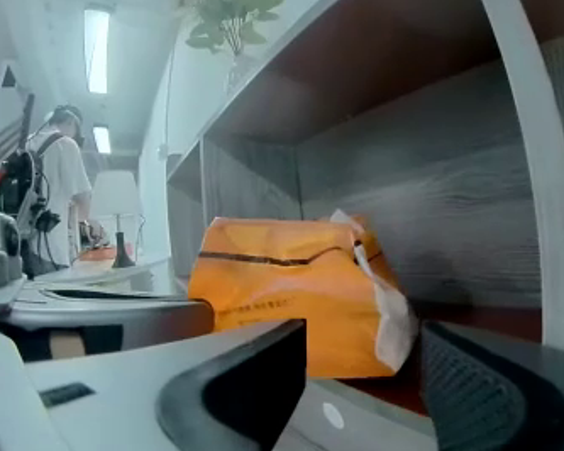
whats closer to the camera the spot at pixel (127, 256) or the spot at pixel (214, 121) Answer: The spot at pixel (214, 121).
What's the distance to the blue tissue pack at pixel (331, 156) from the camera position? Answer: Not in the image.
